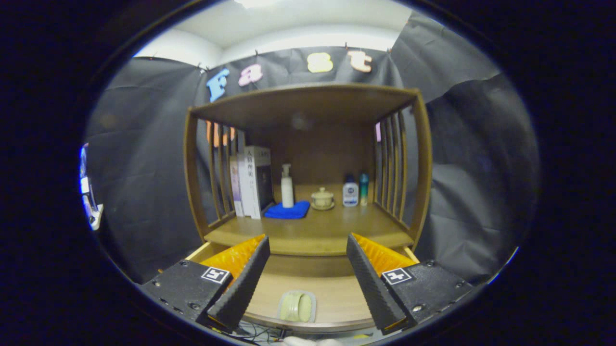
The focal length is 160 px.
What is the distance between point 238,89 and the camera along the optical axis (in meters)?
0.957

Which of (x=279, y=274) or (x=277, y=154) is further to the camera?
(x=277, y=154)

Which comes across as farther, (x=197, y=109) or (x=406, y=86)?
(x=406, y=86)

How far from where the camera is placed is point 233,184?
0.477 meters

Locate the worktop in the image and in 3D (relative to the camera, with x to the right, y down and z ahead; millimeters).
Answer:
(332,230), at (53, 171, 389)

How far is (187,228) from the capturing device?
890 millimetres

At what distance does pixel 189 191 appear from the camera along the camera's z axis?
289 mm

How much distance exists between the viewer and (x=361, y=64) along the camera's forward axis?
831 millimetres

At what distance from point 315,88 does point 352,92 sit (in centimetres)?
7.7

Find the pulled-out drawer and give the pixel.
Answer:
(337, 300)

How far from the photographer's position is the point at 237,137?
20.88 inches

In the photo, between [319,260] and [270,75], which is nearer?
[319,260]

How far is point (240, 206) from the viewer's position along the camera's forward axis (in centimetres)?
48.7

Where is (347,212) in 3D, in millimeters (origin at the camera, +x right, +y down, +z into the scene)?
(123, 150, 519)

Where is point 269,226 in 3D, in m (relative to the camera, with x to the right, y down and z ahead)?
(-0.128, 0.174, 0.423)

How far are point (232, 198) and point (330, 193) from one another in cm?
35.8

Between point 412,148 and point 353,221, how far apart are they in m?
0.674

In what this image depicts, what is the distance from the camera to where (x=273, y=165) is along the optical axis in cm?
62.3

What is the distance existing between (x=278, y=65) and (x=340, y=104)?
1.060 metres
